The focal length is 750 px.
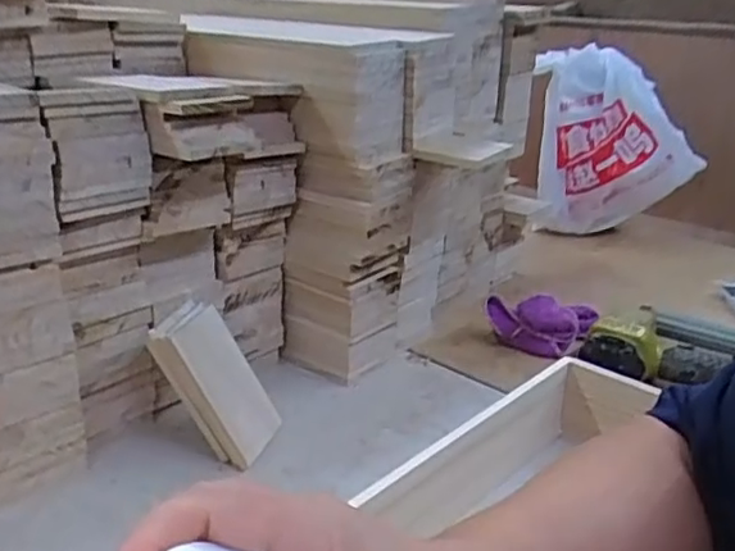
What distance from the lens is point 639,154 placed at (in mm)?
1053

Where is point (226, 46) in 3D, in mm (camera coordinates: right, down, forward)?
(-134, -218, 712)

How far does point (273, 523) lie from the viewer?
0.219 metres

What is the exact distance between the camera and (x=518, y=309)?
0.799 meters

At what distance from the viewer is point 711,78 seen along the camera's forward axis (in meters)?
1.149

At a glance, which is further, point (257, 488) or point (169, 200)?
point (169, 200)

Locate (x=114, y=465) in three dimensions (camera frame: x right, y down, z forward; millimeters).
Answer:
(-205, 154, 606)

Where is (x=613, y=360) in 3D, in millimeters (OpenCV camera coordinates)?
(233, 81, 709)

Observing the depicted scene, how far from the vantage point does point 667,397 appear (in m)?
0.371

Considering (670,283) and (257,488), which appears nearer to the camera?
(257,488)

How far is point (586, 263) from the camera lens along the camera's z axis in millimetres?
1040

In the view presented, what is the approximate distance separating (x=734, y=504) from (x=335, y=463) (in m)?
0.363

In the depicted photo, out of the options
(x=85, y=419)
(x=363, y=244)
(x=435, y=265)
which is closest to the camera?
(x=85, y=419)

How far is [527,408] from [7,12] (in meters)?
0.519

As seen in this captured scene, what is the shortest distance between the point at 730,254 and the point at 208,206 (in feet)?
2.693

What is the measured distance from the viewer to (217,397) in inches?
23.63

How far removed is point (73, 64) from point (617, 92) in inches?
29.69

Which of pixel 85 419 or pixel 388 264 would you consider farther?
pixel 388 264

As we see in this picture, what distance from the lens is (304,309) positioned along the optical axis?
2.422 feet

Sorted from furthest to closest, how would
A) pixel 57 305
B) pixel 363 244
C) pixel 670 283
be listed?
pixel 670 283
pixel 363 244
pixel 57 305

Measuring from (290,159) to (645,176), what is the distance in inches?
23.79

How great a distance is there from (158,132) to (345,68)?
0.167 m

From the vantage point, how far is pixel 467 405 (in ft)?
2.310
